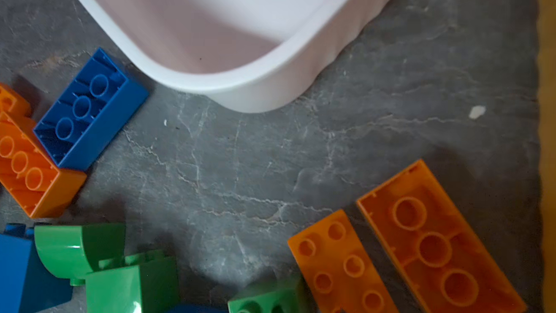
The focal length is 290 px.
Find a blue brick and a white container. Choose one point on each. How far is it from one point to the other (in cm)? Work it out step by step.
Blue brick: pixel (101, 97), depth ~ 17.0 cm
White container: pixel (231, 7), depth ~ 17.4 cm
Gap across the image ~ 9.3 cm
Depth gap = 17.4 - 17.0 = 0.4 cm
Total distance = sqrt(gap across the image**2 + depth gap**2) = sqrt(9.3**2 + 0.4**2) = 9.3 cm
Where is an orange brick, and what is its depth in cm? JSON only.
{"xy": [465, 292], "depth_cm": 11.4}
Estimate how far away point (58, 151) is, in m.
0.174
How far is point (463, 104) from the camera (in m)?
0.140
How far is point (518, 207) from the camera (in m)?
0.130
